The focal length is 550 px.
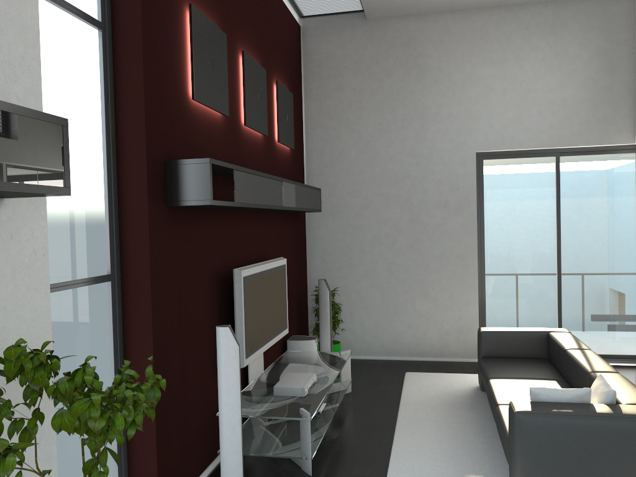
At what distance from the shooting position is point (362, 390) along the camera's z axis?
6.03 m

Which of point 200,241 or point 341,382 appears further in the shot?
point 341,382

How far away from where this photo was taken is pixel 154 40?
3.48m

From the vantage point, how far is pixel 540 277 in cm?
702

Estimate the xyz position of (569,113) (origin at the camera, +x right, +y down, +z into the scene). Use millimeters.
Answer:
(3096, -1535, 6788)

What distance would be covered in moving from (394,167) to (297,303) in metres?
2.18

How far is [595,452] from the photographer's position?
129 inches

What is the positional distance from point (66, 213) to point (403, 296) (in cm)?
508

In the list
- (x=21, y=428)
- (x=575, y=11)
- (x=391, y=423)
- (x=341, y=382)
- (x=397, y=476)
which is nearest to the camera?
(x=21, y=428)

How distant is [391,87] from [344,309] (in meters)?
3.00

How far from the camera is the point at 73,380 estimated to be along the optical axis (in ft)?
5.65

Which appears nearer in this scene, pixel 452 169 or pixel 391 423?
pixel 391 423

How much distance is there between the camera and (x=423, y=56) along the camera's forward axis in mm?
7116

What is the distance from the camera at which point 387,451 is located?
442 cm

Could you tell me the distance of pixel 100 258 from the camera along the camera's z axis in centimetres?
322

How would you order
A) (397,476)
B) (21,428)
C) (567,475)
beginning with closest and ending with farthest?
(21,428) → (567,475) → (397,476)

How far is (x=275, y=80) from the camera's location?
6.17 metres

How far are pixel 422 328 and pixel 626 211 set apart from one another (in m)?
2.91

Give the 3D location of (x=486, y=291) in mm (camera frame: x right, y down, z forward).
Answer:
(2191, 690, 7156)

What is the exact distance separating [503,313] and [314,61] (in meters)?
4.15

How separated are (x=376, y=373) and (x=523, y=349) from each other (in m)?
1.79

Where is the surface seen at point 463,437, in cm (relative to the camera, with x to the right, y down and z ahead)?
(123, 167, 463)

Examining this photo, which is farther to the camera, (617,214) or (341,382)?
(617,214)
